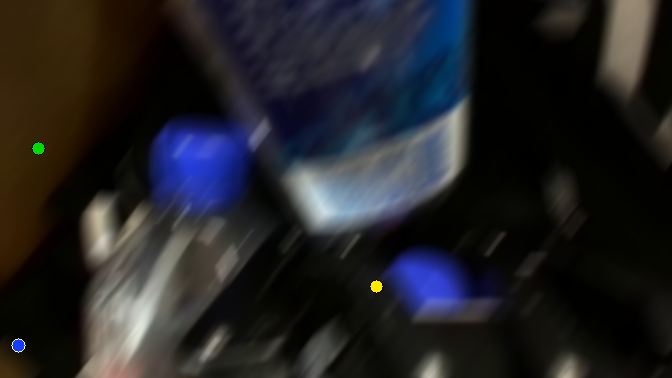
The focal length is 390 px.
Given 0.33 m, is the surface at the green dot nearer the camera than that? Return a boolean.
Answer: true
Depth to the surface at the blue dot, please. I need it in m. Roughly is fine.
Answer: 0.21
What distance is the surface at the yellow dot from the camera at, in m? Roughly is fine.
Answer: 0.10
